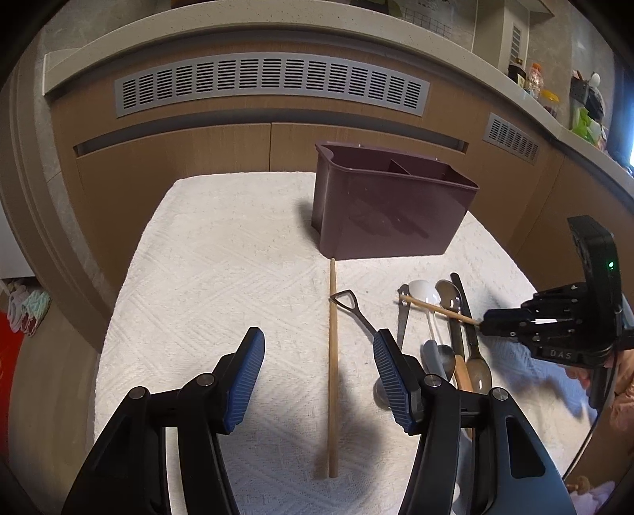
1. What depth does the camera see the spot at pixel column 384, row 419 at (mm)?
147 mm
2. What depth does the camera see the spot at pixel column 218, row 265 at (mm)?
236 mm
3. What depth does the camera see the spot at pixel column 181, row 243 at (mm)?
250 mm
4. What depth does the camera see the spot at pixel column 353, row 472 at (mm)?
117 mm
